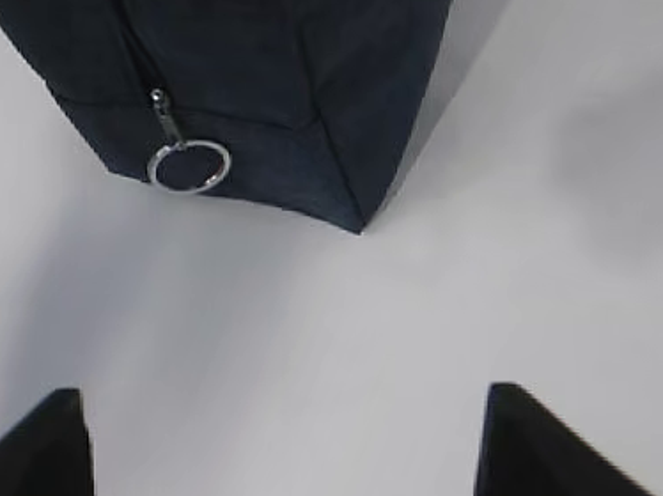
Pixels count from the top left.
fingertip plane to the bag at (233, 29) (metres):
0.146
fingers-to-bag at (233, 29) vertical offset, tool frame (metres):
up: 0.033
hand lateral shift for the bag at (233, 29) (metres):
left: 0.009
